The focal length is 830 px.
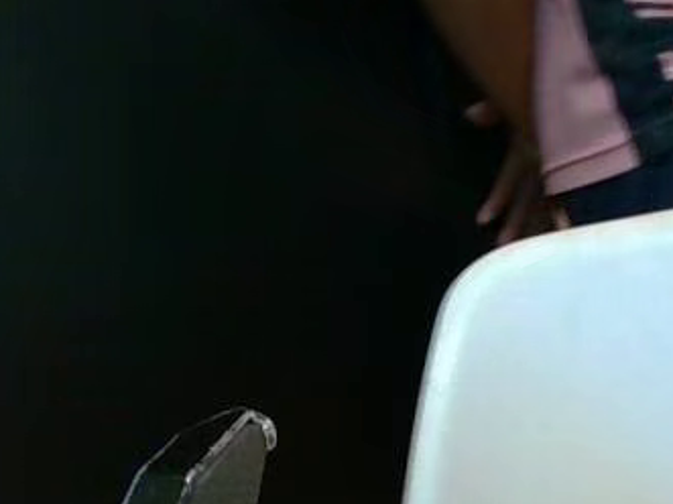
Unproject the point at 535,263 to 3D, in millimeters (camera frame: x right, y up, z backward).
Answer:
(109, -6, -448)

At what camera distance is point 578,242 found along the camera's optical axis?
17.66 inches

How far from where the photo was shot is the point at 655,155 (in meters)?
0.582

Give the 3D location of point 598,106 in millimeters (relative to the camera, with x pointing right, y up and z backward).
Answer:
(195, 109, -613)

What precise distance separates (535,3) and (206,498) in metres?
0.605

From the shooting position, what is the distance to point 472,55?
2.124ft

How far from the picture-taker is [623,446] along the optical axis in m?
0.400

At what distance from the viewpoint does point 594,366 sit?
0.420 m

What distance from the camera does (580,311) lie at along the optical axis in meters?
0.434

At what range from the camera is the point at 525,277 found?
0.447 meters

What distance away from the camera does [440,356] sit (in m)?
0.445

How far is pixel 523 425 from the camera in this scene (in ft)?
1.365

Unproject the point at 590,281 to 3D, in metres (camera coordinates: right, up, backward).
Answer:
(0.137, -0.016, -0.439)
